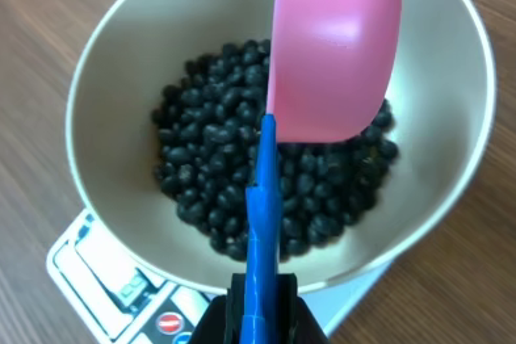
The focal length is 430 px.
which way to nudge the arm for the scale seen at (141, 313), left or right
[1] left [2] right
1
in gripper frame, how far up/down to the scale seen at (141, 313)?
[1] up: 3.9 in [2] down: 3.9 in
2
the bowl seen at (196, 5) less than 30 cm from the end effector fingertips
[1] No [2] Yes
2
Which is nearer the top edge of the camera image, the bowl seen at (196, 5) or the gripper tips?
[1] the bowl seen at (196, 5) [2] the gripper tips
1
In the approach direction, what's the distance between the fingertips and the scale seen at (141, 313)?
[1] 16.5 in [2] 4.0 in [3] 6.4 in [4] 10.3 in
2
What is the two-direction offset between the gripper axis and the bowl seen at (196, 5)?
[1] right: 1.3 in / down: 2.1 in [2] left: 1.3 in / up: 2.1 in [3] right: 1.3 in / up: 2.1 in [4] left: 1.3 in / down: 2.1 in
2
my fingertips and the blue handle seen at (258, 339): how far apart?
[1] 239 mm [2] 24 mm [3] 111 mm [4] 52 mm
2
